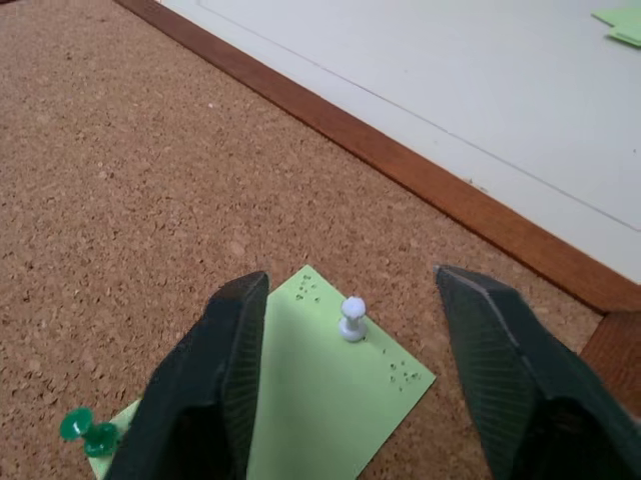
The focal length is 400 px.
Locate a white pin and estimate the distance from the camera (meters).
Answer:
[353,318], 0.104 meters

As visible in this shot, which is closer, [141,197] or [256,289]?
[256,289]

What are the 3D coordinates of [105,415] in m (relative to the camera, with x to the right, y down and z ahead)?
(-0.053, 0.045, 0.099)

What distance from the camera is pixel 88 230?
0.135 metres

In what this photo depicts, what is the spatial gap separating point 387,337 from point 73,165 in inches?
5.39

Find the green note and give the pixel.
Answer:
[321,400]

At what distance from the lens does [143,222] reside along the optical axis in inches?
5.42

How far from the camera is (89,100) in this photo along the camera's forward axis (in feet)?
0.600

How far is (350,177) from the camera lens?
15.4cm

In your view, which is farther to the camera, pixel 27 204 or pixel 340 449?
pixel 27 204

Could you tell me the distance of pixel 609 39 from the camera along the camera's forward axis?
25.2 cm

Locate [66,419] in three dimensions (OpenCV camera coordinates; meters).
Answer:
(-0.054, 0.039, 0.085)

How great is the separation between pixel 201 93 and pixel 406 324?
144 mm

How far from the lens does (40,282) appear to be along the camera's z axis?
12.2 centimetres

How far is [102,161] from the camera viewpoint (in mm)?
157

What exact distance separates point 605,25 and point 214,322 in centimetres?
32.8

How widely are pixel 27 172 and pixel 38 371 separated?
0.086 metres

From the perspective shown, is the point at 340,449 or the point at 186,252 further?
the point at 186,252

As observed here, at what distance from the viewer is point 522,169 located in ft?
0.572
